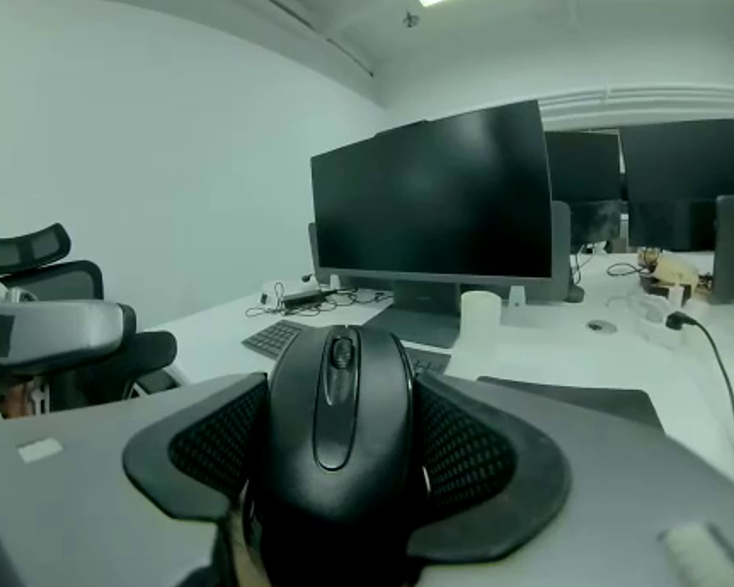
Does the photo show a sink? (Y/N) N
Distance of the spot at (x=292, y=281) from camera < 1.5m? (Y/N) Y
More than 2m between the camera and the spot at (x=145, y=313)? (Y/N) N
